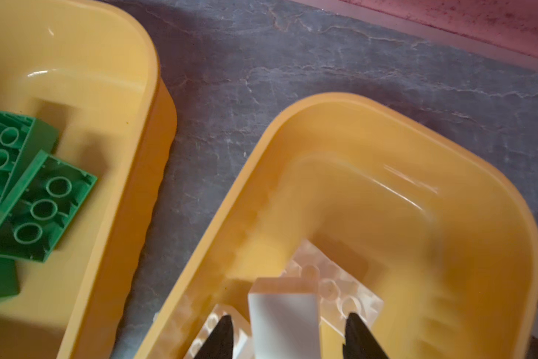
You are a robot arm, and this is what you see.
[request] To slide the green brick at (35, 214) until it touches the small square white brick at (283, 300), which way, right or left, must the green brick at (35, 214) be pushed as seen in the image?
[reply] right
[request] If a depth cutoff kept only the closer of the small square white brick at (283, 300) and the green brick at (35, 214), would the small square white brick at (283, 300) be cut out?
[reply] no
[request] If a wiper moved rightward across the whole photo, which would it pass later, the small square white brick at (283, 300) or the green brick at (35, 214)?
[reply] the small square white brick
[request] Does the small square white brick at (283, 300) fall short of being as close to the camera as the green brick at (35, 214)?
[reply] no
[request] In pixel coordinates with the origin at the top-left and y increasing downward, which has the larger y value: the small square white brick at (283, 300) or the green brick at (35, 214)?
[reply] the small square white brick
